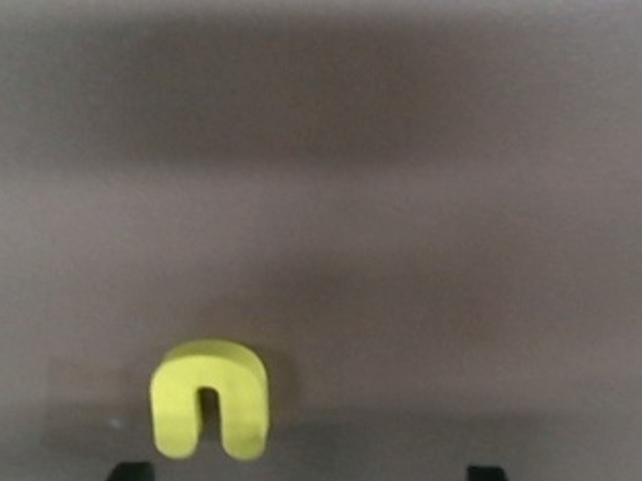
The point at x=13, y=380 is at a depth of 7.1 in.
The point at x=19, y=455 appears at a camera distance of 7.3 in.
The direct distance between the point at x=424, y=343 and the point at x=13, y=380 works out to 3.5 in.
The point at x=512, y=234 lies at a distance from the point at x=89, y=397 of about 3.9 in.
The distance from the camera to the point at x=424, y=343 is 6.6 in.
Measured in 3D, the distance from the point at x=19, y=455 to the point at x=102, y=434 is 0.8 in.
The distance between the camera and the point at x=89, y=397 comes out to 7.0 in.
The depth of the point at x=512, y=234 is 6.3 in.
